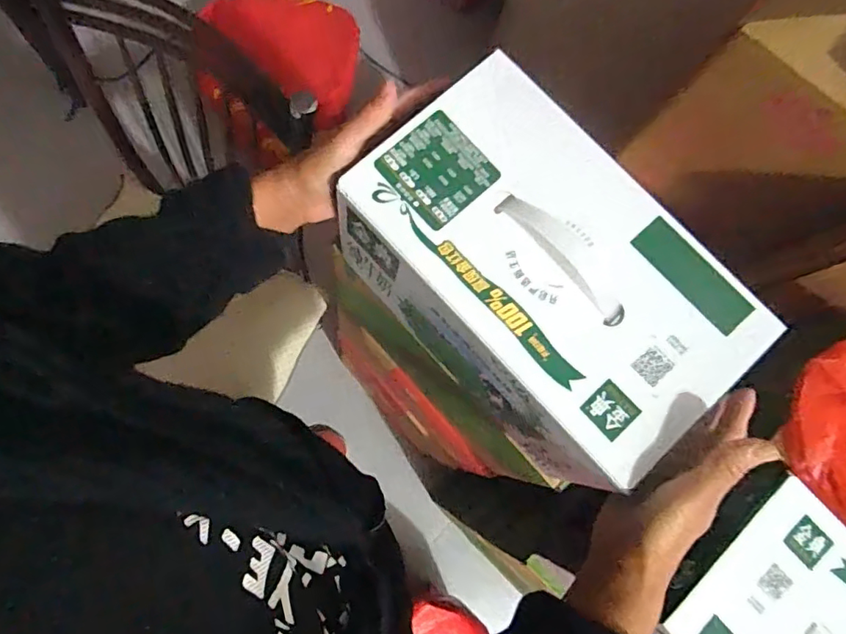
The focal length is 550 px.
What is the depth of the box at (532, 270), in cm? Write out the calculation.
Endpoints: (384, 139), (686, 432)
Real size: about 32.7 cm
Size in pixels = sqrt((686 - 384)^2 + (432 - 139)^2) = 421 px
Distance = focal length * real size / size in pixels = 550 * 32.7 / 421 = 42.7 cm
